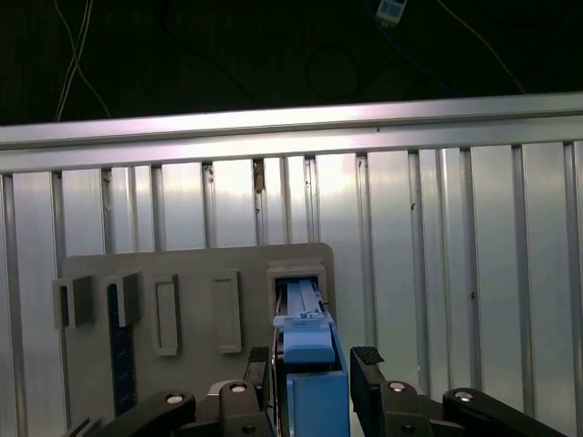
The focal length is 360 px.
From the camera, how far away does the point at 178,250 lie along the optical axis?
0.277m

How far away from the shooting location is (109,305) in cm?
24.5

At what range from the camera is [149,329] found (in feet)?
0.884

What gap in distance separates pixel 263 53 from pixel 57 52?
64.6cm

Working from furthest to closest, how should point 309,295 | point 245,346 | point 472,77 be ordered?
1. point 472,77
2. point 245,346
3. point 309,295

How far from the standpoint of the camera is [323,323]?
0.145 metres

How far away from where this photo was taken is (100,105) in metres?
1.112

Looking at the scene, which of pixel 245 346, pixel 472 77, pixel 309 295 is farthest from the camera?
pixel 472 77

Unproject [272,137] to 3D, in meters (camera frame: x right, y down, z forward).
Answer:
(-0.015, -0.062, 0.279)

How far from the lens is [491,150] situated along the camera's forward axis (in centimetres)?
27.6

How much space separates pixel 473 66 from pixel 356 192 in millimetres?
1050

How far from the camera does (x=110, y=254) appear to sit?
272mm

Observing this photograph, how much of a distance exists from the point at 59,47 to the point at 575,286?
139.6cm

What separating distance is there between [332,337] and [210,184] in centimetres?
17.5

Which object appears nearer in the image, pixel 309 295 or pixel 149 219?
pixel 309 295

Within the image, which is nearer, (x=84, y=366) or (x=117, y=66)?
(x=84, y=366)

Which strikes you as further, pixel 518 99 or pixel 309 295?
pixel 518 99

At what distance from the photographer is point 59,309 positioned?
248 mm

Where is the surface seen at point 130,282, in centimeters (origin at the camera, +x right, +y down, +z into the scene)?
(-11.6, 4.6, 25.7)

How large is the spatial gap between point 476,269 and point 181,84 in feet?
3.476

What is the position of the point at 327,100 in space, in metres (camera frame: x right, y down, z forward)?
(0.107, -0.354, 1.095)

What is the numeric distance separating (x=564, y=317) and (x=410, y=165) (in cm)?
16.5

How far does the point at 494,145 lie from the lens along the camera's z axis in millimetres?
276
